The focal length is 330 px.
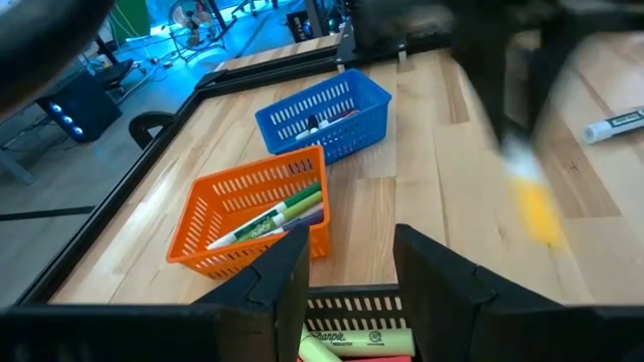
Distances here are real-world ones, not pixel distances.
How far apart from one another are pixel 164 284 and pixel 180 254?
68 millimetres

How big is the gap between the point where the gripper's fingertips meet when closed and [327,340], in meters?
0.154

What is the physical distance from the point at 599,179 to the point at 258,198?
13.05 inches

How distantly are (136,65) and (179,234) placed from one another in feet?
15.499

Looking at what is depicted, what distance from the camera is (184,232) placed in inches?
12.67

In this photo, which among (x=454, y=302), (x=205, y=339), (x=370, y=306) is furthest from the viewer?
(x=370, y=306)

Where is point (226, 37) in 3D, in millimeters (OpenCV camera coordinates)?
(-1249, -1888, 4174)

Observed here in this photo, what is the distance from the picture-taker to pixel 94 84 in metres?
3.100

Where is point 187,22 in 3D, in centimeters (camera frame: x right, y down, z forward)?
(-173.9, -206.4, 412.6)

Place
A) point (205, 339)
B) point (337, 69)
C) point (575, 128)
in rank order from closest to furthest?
point (205, 339) → point (575, 128) → point (337, 69)

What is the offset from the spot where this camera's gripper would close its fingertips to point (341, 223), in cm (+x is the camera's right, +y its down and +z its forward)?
(0.8, 2.1, 22.3)

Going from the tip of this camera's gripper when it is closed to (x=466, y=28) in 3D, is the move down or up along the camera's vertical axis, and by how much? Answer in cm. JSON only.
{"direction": "up", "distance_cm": 9.8}

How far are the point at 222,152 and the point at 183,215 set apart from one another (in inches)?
7.60

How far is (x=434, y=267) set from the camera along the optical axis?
0.076 meters

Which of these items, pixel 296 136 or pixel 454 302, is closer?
pixel 454 302

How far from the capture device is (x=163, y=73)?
3.916m

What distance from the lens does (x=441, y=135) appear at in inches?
15.11

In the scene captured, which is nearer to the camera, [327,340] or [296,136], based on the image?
[327,340]

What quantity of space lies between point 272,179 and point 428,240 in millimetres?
286

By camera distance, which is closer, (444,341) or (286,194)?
(444,341)

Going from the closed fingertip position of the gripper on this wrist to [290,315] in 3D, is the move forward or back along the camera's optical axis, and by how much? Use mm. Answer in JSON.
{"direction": "back", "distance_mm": 36}

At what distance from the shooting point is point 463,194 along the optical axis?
31.3cm

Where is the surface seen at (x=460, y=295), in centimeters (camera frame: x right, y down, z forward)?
(2.7, 2.2, 6.5)

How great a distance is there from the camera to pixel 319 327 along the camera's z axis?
0.237 metres

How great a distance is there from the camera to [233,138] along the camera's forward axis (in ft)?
1.726

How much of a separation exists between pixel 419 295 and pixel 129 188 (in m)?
0.529

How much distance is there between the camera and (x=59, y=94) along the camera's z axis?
9.223 feet
